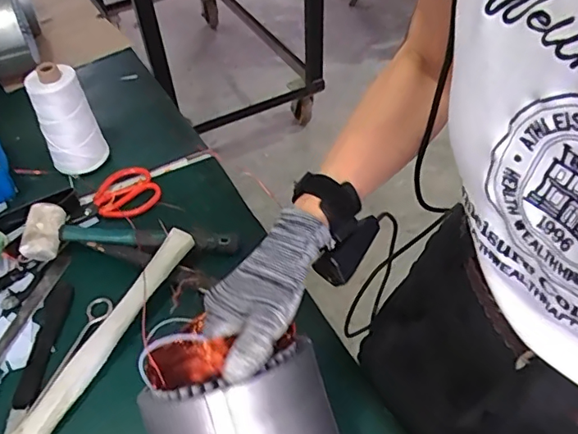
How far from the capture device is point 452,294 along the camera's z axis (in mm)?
438

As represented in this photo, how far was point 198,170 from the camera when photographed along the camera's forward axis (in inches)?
31.62

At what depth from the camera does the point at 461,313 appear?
42.4cm

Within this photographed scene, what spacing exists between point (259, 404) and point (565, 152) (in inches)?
10.55

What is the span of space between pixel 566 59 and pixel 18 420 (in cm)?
57.9

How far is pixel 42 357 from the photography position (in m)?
0.592

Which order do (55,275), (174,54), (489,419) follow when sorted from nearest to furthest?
1. (489,419)
2. (55,275)
3. (174,54)

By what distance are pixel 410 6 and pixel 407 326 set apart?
2310 mm

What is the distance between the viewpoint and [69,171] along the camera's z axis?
78.2 centimetres

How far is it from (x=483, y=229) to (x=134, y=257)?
49.6 cm

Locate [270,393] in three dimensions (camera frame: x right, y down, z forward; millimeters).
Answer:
(-14, 133, 392)

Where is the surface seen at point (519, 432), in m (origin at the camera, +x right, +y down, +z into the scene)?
(0.159, 0.150, 0.372)

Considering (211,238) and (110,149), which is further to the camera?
(110,149)

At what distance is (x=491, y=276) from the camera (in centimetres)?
31.5

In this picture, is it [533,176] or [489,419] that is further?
[489,419]

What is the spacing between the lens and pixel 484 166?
0.893 feet

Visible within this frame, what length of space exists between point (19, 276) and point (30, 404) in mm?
176

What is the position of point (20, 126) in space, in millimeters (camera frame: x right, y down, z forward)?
(-451, -152, 850)

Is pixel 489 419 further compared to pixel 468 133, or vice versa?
pixel 489 419

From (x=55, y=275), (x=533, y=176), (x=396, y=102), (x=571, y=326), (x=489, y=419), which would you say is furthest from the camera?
(x=55, y=275)

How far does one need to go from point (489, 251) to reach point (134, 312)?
0.440m

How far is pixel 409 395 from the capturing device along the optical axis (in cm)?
48.2

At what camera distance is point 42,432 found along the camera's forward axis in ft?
1.723
